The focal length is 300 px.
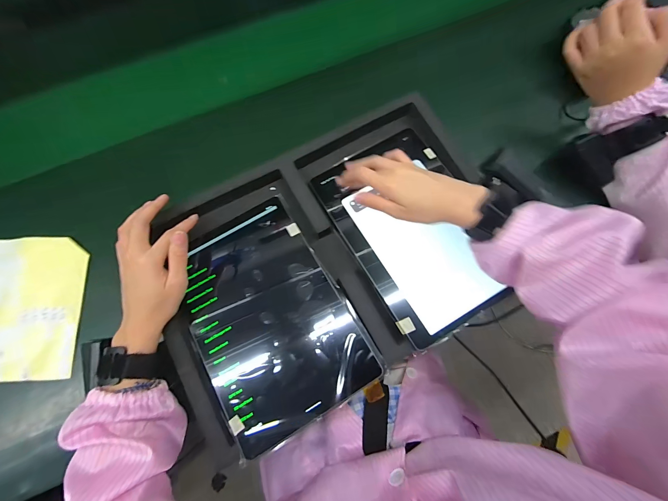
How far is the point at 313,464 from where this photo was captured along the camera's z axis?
16.12 inches

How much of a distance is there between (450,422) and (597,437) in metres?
0.172

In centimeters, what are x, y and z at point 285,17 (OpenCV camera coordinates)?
(-7.8, -37.7, 48.4)

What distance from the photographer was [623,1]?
1.080 feet

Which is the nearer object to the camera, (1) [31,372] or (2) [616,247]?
(2) [616,247]

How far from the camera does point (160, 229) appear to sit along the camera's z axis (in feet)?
1.088

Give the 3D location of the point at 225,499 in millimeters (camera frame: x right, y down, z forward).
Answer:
(-370, 847, 1016)

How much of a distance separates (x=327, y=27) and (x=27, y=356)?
0.633 meters

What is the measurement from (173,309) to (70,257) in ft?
0.607

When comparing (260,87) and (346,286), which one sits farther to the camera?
(260,87)

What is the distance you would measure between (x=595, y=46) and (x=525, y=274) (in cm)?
30.2

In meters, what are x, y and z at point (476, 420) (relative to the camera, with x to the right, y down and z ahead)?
(0.239, 0.285, 0.500)

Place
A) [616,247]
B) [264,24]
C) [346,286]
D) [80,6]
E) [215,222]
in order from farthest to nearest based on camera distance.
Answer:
[80,6], [264,24], [215,222], [346,286], [616,247]

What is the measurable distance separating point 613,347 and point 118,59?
116.1cm

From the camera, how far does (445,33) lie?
45.4 centimetres

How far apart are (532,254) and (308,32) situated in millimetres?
483

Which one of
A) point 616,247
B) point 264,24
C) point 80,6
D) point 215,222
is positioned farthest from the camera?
point 80,6

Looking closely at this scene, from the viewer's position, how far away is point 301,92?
534 mm

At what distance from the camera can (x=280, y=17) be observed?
483 millimetres

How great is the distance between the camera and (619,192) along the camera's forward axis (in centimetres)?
39.2

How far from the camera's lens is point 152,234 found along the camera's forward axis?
32.5 centimetres

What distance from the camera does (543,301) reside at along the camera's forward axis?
0.964 feet

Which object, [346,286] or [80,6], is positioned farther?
[80,6]
